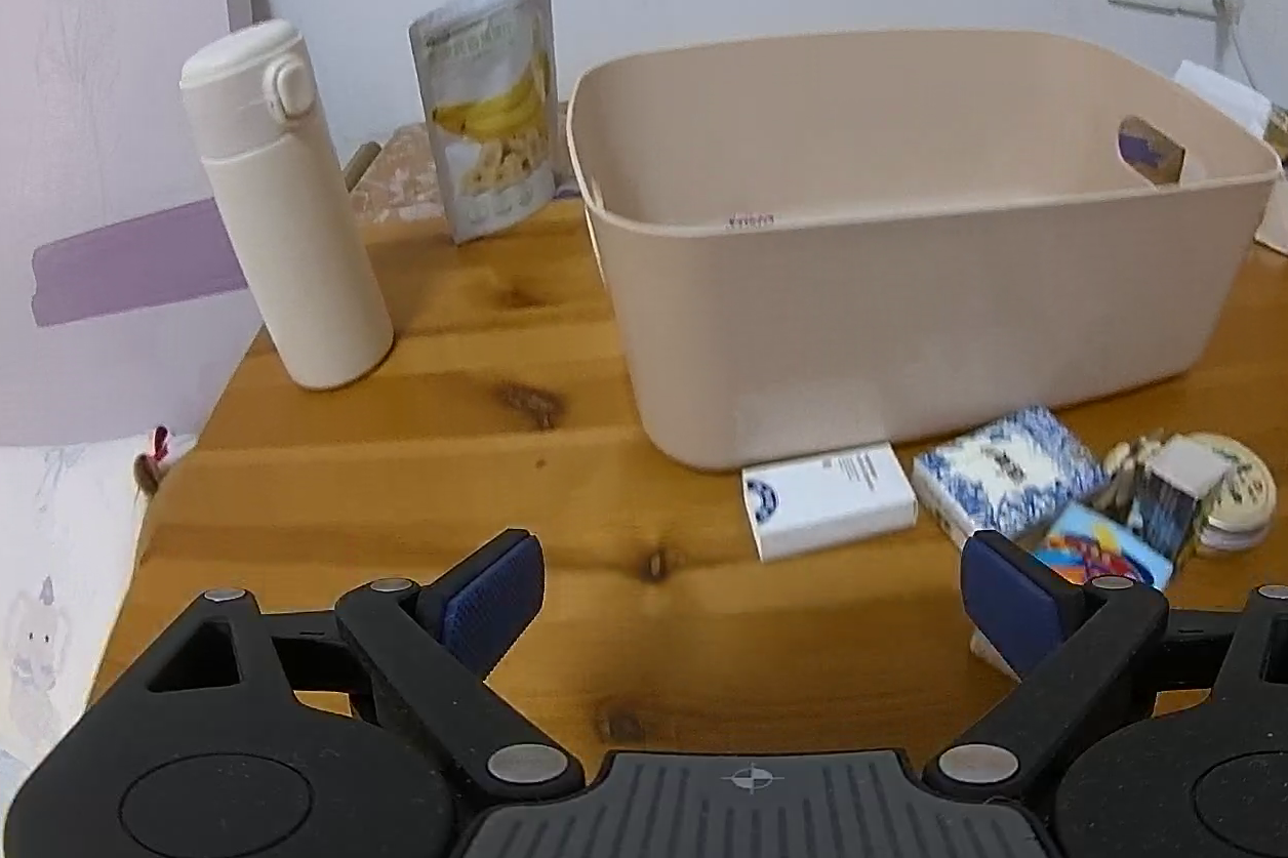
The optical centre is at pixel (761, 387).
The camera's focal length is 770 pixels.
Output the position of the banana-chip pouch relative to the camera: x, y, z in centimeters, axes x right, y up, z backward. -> [-16.1, 14.0, -43.4]
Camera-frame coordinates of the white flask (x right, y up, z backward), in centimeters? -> [-20.8, 6.8, -29.0]
